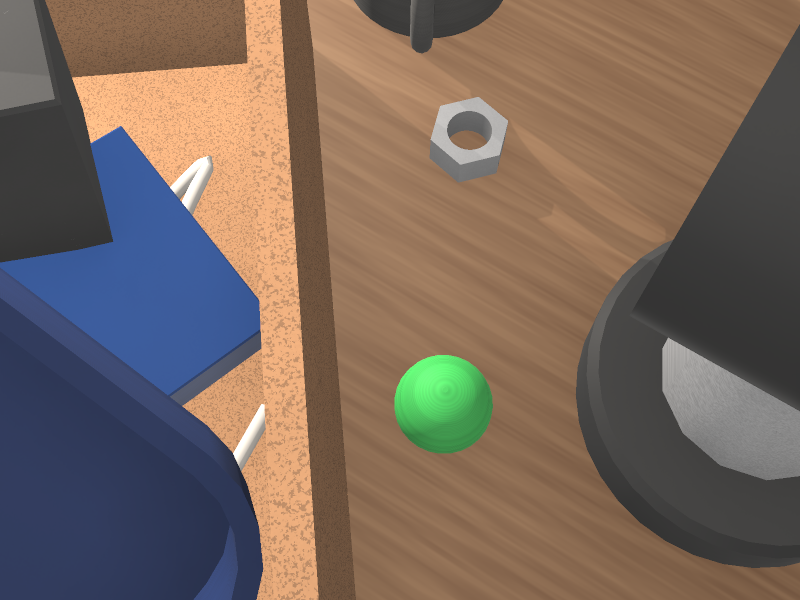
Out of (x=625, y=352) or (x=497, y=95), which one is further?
(x=497, y=95)

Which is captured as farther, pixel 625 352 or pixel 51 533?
pixel 625 352

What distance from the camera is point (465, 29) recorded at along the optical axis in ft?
1.65

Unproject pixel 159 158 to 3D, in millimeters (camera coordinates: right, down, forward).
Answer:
(-112, -66, 474)

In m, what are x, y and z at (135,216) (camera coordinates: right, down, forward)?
(-0.103, -0.033, 0.397)

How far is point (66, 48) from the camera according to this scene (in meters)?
0.47

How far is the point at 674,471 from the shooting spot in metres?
0.39

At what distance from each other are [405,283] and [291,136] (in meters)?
0.22

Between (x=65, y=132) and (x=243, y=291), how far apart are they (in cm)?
10.4

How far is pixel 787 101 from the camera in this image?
0.828 ft

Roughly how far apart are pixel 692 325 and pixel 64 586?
0.20m

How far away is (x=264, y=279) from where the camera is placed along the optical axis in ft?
0.71

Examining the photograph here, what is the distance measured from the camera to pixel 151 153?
0.47 m

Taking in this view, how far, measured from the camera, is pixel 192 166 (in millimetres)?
465

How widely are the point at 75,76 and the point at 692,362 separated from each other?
31.8cm

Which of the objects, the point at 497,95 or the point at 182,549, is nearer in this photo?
the point at 182,549

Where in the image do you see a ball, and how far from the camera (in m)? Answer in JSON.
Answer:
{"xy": [443, 404], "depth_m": 0.392}

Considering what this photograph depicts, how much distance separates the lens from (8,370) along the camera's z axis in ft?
1.00
